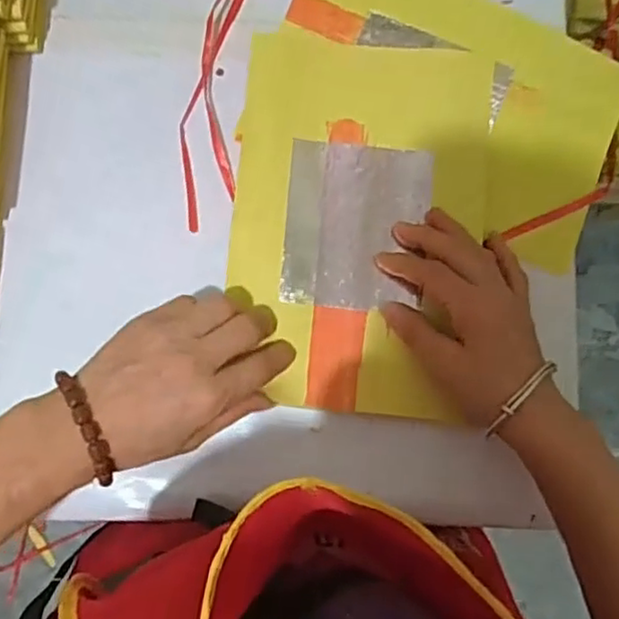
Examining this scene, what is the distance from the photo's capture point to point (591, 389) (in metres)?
1.357

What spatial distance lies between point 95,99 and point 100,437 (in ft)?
0.755

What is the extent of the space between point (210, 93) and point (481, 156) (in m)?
0.180

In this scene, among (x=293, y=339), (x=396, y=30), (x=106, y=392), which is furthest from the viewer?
(x=396, y=30)

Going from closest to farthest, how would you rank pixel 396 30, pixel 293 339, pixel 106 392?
1. pixel 106 392
2. pixel 293 339
3. pixel 396 30

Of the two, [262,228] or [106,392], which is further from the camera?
[262,228]

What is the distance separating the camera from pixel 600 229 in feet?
4.510

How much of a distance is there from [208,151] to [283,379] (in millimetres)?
155

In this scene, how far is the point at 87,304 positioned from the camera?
423mm

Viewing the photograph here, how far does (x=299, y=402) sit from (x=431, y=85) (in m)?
0.221

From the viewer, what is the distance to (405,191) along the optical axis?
421mm

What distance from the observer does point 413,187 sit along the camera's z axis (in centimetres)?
42.1

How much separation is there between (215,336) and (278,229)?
0.097 m

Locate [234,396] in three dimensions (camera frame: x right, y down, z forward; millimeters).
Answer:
(-39, 46, 347)

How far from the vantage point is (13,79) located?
43.5cm

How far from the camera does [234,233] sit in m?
0.411

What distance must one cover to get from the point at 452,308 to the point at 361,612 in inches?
7.25

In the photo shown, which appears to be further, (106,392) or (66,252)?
(66,252)

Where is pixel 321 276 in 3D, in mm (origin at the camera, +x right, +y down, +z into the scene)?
(7, -20, 410)

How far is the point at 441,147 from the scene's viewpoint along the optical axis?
0.422 metres

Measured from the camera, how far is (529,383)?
1.171 feet

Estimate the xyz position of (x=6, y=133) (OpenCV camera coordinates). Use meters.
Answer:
(-0.195, -0.113, 0.426)
